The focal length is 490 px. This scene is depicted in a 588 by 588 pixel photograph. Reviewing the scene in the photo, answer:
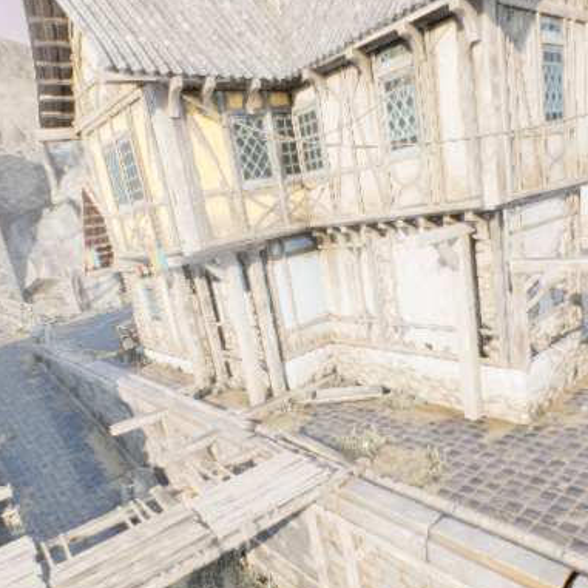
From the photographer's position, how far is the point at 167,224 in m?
10.1

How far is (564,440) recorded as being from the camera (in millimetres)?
7956

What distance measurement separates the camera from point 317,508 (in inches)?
319

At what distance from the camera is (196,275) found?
13349 mm

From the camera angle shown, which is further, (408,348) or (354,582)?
(408,348)

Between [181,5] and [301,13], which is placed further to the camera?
[301,13]

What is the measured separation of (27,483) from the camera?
53.5 ft

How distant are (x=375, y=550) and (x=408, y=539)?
3.51ft

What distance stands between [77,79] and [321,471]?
9.77m

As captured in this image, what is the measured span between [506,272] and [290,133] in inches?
216

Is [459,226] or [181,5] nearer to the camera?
[459,226]

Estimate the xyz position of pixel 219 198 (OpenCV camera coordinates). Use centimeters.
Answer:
(-144, -183, 1003)

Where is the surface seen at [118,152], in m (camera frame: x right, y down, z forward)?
(-3.69, -2.93, 10.93)

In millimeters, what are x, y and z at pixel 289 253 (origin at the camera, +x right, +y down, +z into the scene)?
(-86, -891, 11815)

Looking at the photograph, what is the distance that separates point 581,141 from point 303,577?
10217 millimetres

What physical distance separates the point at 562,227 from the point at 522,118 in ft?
8.98

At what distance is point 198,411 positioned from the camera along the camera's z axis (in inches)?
472

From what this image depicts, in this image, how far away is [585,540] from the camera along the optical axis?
5.69 metres

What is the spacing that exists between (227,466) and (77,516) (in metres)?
8.24

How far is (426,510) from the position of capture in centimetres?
664

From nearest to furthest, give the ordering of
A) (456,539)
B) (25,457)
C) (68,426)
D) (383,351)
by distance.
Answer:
(456,539) → (383,351) → (25,457) → (68,426)

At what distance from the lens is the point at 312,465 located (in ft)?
26.7

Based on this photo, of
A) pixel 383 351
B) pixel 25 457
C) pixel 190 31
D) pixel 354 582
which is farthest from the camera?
pixel 25 457
